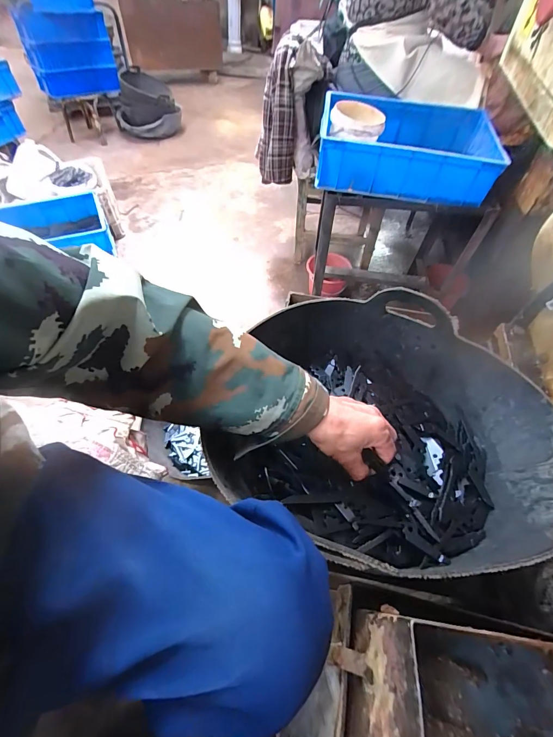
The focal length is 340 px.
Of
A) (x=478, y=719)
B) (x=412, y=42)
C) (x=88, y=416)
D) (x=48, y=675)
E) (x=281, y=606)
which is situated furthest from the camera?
(x=412, y=42)

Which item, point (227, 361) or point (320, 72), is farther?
point (320, 72)

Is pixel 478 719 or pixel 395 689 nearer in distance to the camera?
pixel 395 689

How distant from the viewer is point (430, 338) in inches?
20.64

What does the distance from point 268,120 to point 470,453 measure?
1444mm

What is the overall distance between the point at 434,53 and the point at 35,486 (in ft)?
5.290

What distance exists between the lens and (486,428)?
1.640 ft

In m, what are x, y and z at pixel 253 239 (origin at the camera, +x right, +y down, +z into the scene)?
(-0.144, -0.825, 2.146)

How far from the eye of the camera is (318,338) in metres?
0.559

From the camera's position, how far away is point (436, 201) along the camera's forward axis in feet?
3.345

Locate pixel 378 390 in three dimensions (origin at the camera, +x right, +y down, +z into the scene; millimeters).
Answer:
(167, 36, 550)

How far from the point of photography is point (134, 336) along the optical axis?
0.290 metres

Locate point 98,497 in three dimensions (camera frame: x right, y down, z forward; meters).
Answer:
(-0.141, 0.102, 0.266)

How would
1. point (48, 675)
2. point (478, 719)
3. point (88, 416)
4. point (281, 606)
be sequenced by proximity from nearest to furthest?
point (281, 606)
point (48, 675)
point (478, 719)
point (88, 416)

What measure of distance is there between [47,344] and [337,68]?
1.504 metres

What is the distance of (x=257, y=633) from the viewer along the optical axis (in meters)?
0.196

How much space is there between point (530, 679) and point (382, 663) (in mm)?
223

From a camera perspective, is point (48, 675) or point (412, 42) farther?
point (412, 42)

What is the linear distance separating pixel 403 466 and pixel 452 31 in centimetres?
138.0

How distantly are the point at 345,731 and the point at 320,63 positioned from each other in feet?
5.329

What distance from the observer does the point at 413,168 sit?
37.71 inches

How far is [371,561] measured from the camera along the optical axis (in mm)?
283

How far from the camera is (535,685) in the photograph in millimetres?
357
